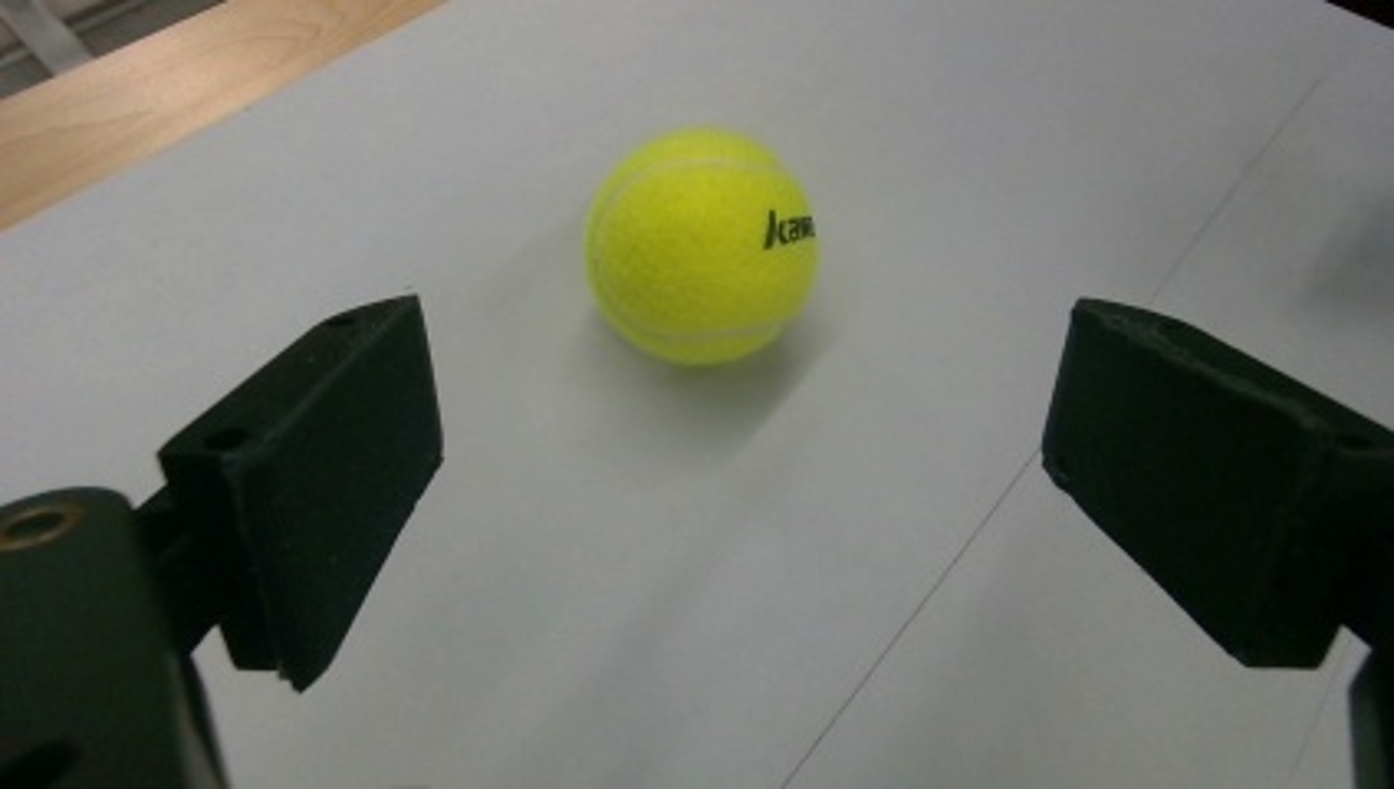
### Let's figure out how wide the fuzzy yellow tennis ball at (698, 228) is. (Unit: meters) Format: JSON
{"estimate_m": 0.061}

### i need the depth for the fuzzy yellow tennis ball at (698, 228)
(Unit: meters) Format: JSON
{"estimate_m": 0.175}

